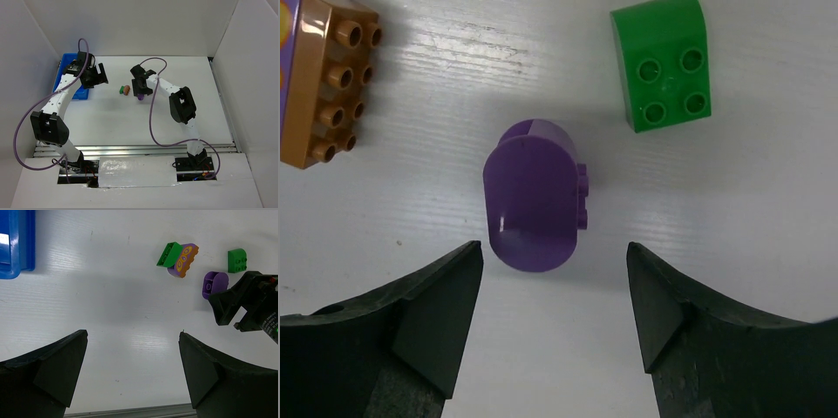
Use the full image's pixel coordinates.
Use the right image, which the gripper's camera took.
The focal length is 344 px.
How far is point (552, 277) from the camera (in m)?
0.195
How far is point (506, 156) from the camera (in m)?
0.131
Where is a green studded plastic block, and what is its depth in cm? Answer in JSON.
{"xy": [662, 63], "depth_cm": 13.0}
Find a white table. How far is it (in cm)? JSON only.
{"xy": [768, 219], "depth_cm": 18.1}
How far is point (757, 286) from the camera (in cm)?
20.0
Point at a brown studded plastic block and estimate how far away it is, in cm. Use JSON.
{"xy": [324, 95], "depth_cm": 12.6}
